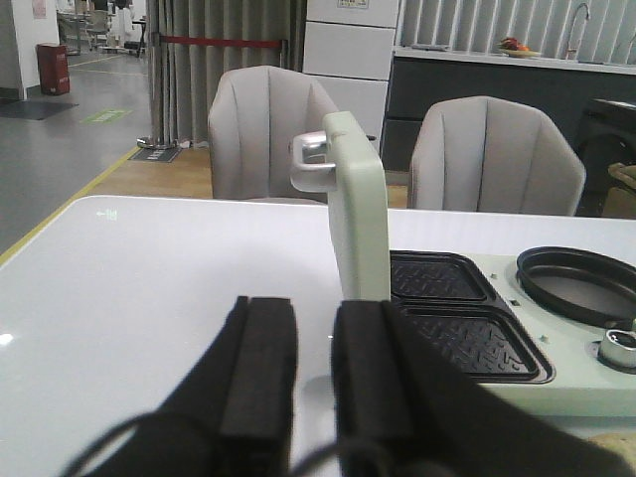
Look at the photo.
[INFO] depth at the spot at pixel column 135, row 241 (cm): 73.5
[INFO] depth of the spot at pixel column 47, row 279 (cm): 62.0
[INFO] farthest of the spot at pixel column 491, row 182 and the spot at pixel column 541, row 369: spot at pixel column 491, row 182
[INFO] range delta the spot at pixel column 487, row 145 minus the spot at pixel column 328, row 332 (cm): 86.6
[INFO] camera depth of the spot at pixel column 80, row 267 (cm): 65.3
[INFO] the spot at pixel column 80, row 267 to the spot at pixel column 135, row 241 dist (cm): 9.7
